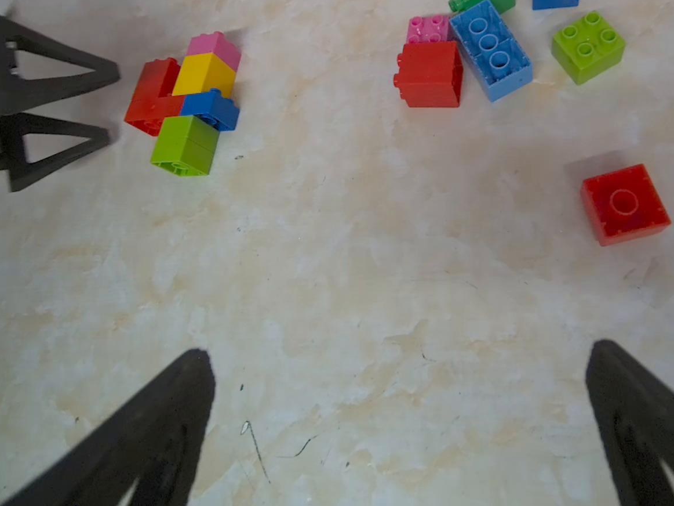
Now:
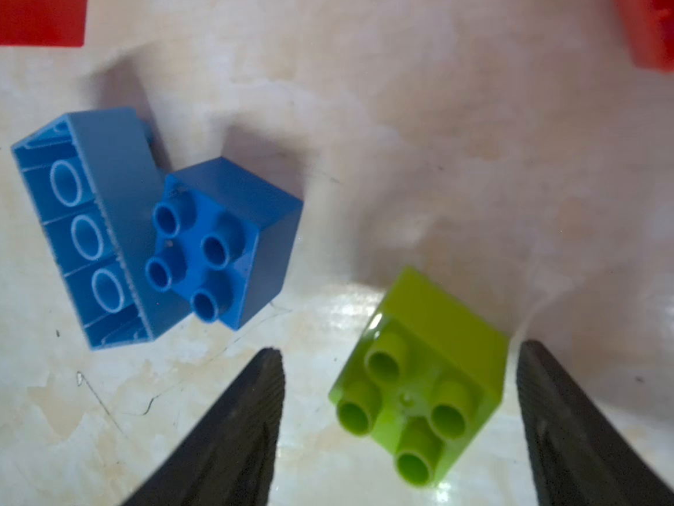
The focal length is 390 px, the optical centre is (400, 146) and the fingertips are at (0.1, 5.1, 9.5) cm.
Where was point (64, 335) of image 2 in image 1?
[247, 388]
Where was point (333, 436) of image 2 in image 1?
[449, 454]
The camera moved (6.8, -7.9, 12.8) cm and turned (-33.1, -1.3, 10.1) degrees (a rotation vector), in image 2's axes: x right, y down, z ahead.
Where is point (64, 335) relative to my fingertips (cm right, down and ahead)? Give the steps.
Same point in image 1: (247, 388)
Lens distortion: small
Without the rotation = (247, 388) rotated by (33.1, 1.3, -10.1) degrees = (300, 155)
Parallax in x = 300 − 64 = 236 px
Pixels from centre = 300 − 400 = -100 px
Depth = (focal length × move right − pixels from centre × move ahead) ÷ parallax = (390 × 6.8 − (-100) × 12.8) ÷ 236 = (2652 − (-1280)) ÷ 236 = 3932 ÷ 236 = 16.7 cm
Right of the camera ≈ -14.4 cm
Down from the camera ≈ 7.6 cm
From the fingertips = (right, down, depth) − fingertips = (-14.4, 7.6, 16.7) − (0.1, 5.1, 9.5) = (-14.5, 2.5, 7.2) cm
Between the fingers? no
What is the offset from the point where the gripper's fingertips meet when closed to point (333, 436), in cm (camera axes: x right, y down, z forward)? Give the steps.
Same point in image 1: (449, 454)
Lens distortion: small
Without the rotation = (449, 454) rotated by (33.1, 1.3, -10.1) degrees = (472, 172)
Parallax in y = 172 − 436 = -264 px
Pixels from centre = 172 − 146 = 26 px
Depth = (focal length × move down − pixels from centre × move ahead) ÷ parallax = (390 × (-7.9) − 26 × 12.8) ÷ (-264) = (-3081 − 332.8) ÷ (-264) = -3413.8 ÷ (-264) = 12.9 cm
Right of the camera ≈ -2.2 cm
Down from the camera ≈ 9.0 cm
From the fingertips = (right, down, depth) − fingertips = (-2.2, 9.0, 12.9) − (0.1, 5.1, 9.5) = (-2.3, 3.9, 3.4) cm
Between the fingers? no
